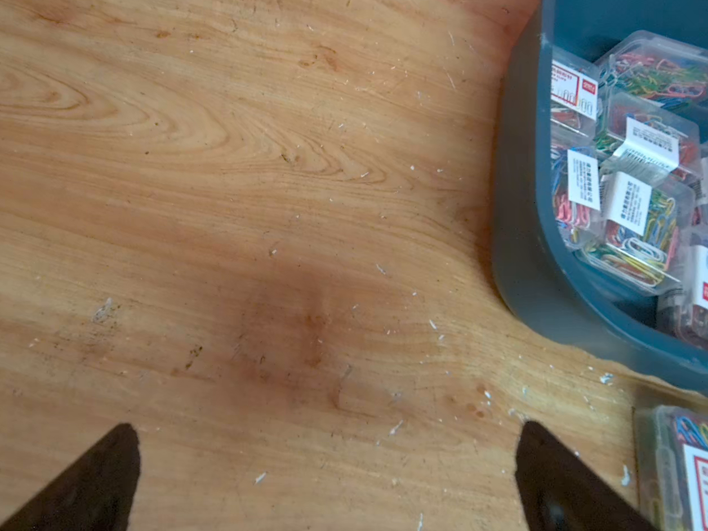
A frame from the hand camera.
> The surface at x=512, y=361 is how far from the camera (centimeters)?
21.6 centimeters
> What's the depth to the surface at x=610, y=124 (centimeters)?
25.1 centimeters
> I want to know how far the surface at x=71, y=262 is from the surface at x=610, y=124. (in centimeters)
32.6 centimeters
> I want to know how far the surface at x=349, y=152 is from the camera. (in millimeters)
235 millimeters
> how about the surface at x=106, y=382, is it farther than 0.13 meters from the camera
yes
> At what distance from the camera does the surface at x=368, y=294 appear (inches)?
8.2 inches
